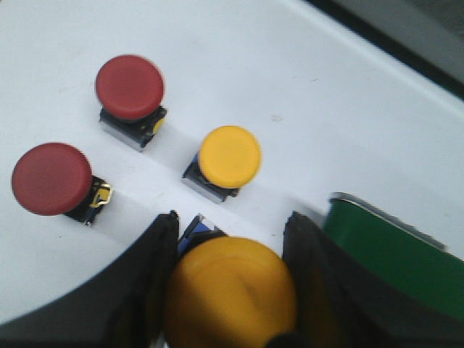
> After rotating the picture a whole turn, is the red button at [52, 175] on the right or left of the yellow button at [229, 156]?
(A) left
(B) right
A
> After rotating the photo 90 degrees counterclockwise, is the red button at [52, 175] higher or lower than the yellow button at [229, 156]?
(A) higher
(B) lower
B
